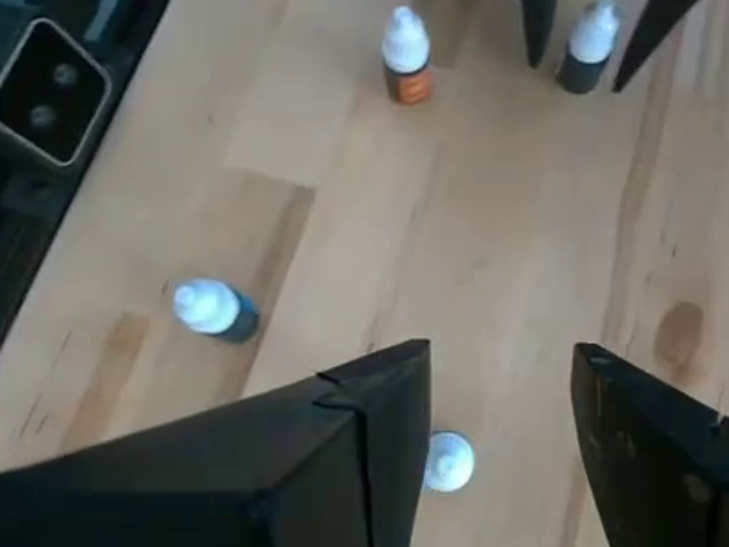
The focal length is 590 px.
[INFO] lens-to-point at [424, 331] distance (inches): 9
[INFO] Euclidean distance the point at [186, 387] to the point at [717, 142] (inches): 9
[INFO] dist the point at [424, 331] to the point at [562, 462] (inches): 3
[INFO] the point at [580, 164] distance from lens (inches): 9
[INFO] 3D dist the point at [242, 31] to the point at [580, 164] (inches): 6
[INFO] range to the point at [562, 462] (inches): 8
